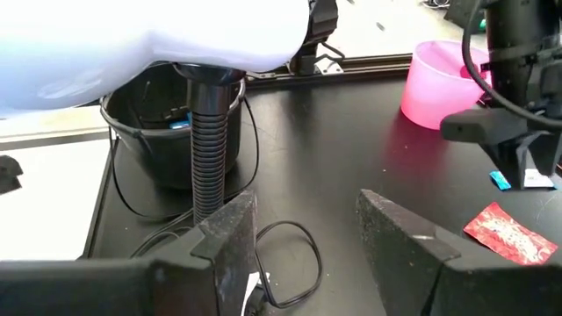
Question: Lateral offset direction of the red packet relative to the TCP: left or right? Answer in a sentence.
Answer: In this image, the red packet sits on the gripper's right.

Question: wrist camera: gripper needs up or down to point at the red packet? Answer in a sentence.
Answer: To point straight at the red packet, the robot's hand shifts in its camera picture down.

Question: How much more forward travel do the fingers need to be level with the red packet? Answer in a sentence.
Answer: The approach depth from the fingertips to the red packet is about 213 mm.

